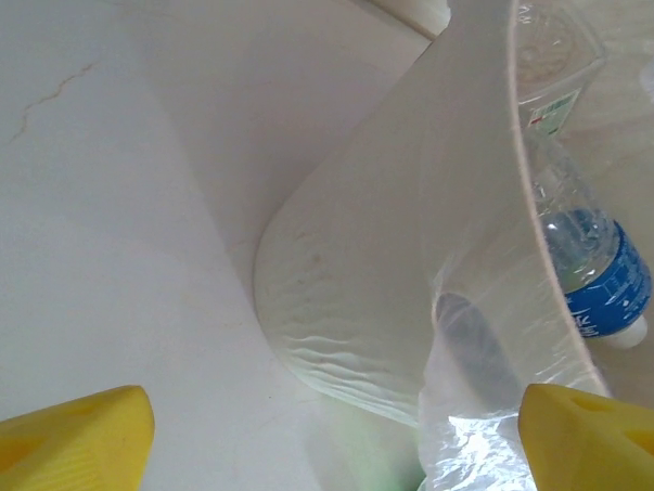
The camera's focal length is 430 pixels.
Depth to point (84,21), please. Answer in a sentence.
Answer:
The range from the camera to point (84,21) is 36.3cm.
Depth of point (112,14) from the viewer? Answer in a sentence.
Answer:
The camera depth at point (112,14) is 37.5cm.
Which one's nearer, point (319,468) or point (11,282)? Answer in a sentence.
Answer:
Of point (319,468) and point (11,282), the lower depth value goes to point (11,282).
How far away does point (201,7) sit from the point where this was shot? Answer in a sentence.
Answer:
The camera is separated from point (201,7) by 41.6cm.
What distance is point (545,416) from the camera at? Answer in a sentence.
Answer:
The distance between the lens and point (545,416) is 8.3cm.
